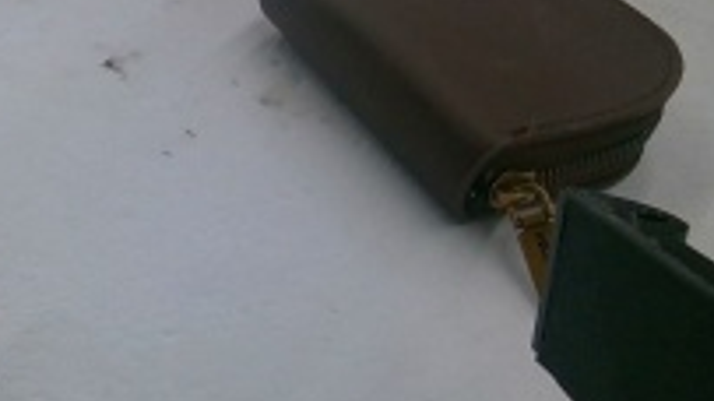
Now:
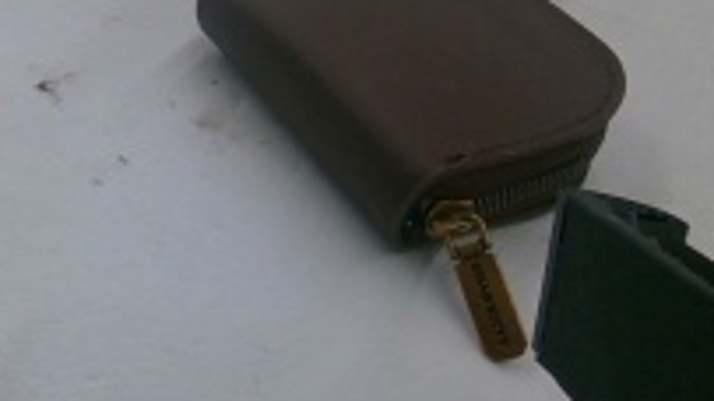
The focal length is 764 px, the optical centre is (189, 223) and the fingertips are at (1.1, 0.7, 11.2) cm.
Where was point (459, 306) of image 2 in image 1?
[521, 274]
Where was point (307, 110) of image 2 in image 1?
[371, 87]
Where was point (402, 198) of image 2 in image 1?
[466, 171]
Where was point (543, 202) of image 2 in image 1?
[605, 176]
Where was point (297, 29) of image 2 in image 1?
[361, 10]
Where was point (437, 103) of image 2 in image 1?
[500, 80]
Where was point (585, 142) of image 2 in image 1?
[647, 118]
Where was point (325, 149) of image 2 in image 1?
[388, 124]
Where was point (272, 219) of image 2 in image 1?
[336, 191]
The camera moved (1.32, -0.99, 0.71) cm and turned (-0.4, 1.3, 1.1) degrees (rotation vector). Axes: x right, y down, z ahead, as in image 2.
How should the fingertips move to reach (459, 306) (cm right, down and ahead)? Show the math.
Same point in image 1: (521, 274)
Lens distortion: small
With the camera's turn undone = (521, 274) rotated by (0.4, -1.3, -1.1) degrees = (501, 262)
Parallax in y = 262 - 306 = -44 px
Pixels from centre = 262 - 223 = 39 px
Depth = (focal length × move down - pixels from centre × move ahead) / parallax = (764 × (-0.99) - 39 × 0.71) / (-44) = (-756.36 - 27.69) / (-44) = -784.05 / (-44) = 17.8 cm
Right of the camera = (x - centre x) × depth / focal length = (459 - 189) × 17.8 / 764 = 6.3 cm
Down from the camera = (y - centre y) × depth / focal length = (306 - 223) × 17.8 / 764 = 1.9 cm
From the fingertips = (right, down, depth) - fingertips = (6.3, 1.9, 17.8) - (1.1, 0.7, 11.2) = (5.2, 1.2, 6.6) cm
Between the fingers? no
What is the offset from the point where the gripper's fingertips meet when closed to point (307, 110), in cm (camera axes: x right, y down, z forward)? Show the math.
Same point in image 1: (371, 87)
Lens distortion: small
With the camera's turn undone = (371, 87) rotated by (0.4, -1.3, -1.1) degrees = (350, 79)
Parallax in x = 350 - 307 = 43 px
Pixels from centre = 350 - 189 = 161 px
Depth = (focal length × move right - pixels from centre × move ahead) / parallax = (764 × 1.32 - 161 × 0.71) / 43 = (1008.48 - 114.31) / 43 = 894.17 / 43 = 20.8 cm
Right of the camera = (x - centre x) × depth / focal length = (307 - 189) × 20.8 / 764 = 3.2 cm
Down from the camera = (y - centre y) × depth / focal length = (110 - 223) × 20.8 / 764 = -3.1 cm
From the fingertips = (right, down, depth) - fingertips = (3.2, -3.1, 20.8) - (1.1, 0.7, 11.2) = (2.1, -3.8, 9.6) cm
Between the fingers? no
